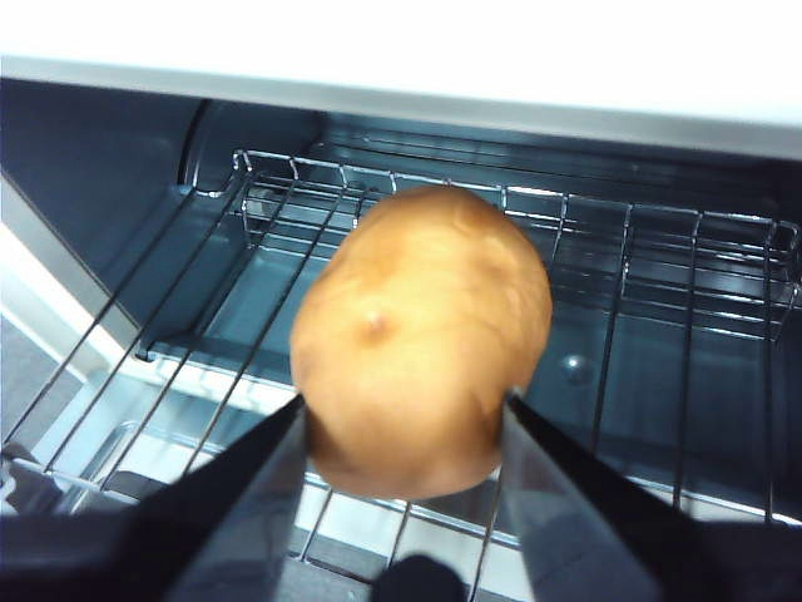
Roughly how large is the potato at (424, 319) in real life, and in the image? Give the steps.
Real size ~ 7.6 cm
Opposite edges: (356, 493), (474, 194)
Size in pixels = sqrt((474 - 356)**2 + (493 - 194)**2) = 321 px
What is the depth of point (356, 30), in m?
0.075
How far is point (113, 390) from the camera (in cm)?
24.3
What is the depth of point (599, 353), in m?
0.231
